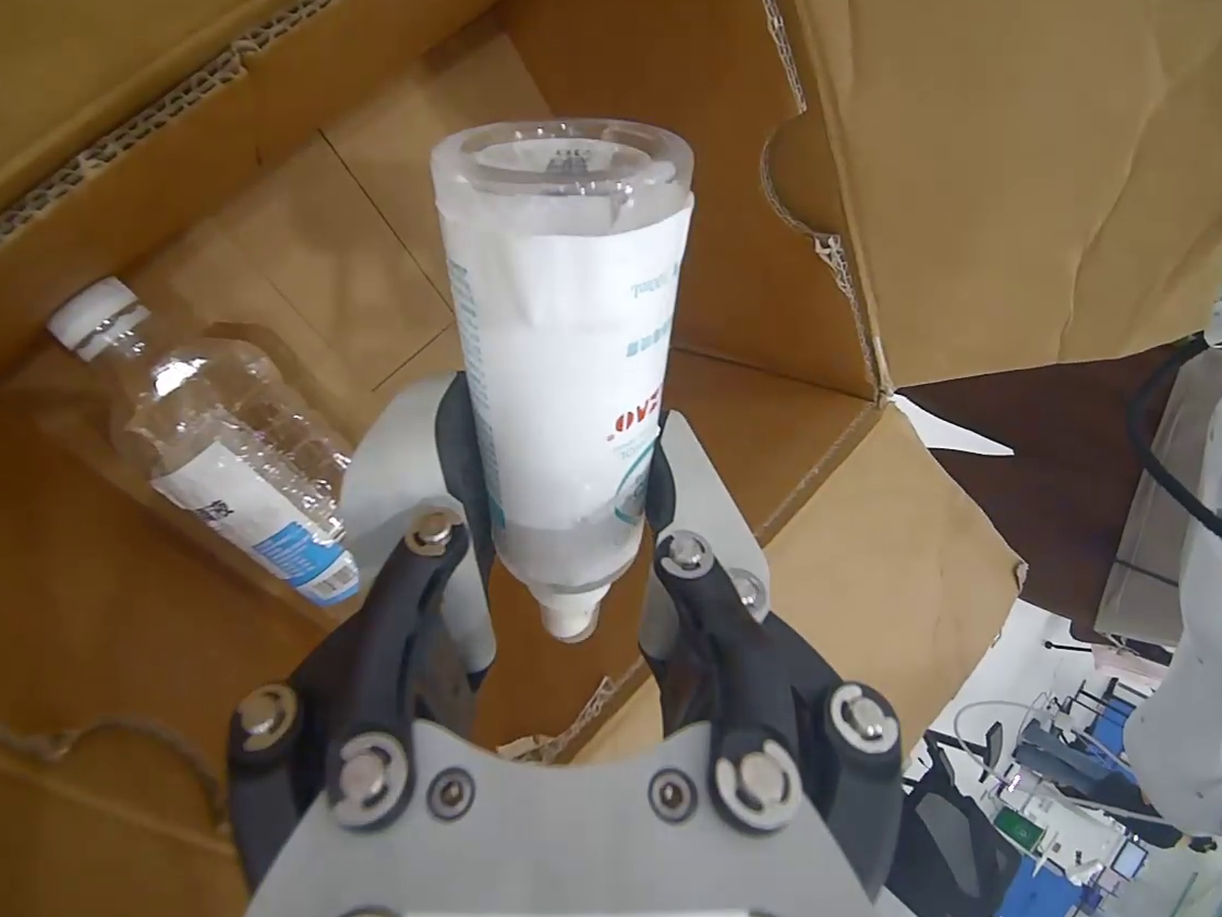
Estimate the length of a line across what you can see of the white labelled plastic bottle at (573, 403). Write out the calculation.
Actual size: about 12.3 cm
Edges: (560, 121), (585, 635)
Size in the image = sqrt((585 - 560)^2 + (635 - 121)^2) = 515 px
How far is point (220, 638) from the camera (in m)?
0.22
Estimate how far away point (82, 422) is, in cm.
22.1
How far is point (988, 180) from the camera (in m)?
0.17
